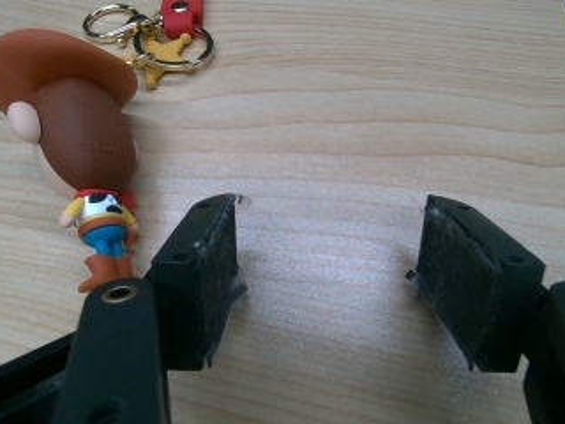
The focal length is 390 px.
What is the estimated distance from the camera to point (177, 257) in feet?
0.224

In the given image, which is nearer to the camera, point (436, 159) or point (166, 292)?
point (166, 292)

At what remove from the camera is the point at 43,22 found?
0.554 ft

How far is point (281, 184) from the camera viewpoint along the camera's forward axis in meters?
0.124

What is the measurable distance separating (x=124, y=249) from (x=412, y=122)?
0.338ft

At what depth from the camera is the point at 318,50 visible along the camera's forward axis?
0.156 metres

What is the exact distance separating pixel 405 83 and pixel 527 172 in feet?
0.177

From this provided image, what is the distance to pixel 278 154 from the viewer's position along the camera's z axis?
0.427 ft

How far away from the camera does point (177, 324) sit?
0.224 feet

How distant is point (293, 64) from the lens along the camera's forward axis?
0.152 metres

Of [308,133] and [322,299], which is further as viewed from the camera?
[308,133]

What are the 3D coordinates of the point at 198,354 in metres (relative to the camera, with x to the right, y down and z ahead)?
(-0.015, 0.026, 0.070)

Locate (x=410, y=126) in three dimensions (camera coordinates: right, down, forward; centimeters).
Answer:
(4.6, -3.0, 13.5)

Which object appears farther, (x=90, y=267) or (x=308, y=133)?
(x=308, y=133)

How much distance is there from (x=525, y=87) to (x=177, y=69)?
133 millimetres

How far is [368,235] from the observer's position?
0.114m

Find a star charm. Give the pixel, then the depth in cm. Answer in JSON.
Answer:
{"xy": [161, 55], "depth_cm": 15.2}
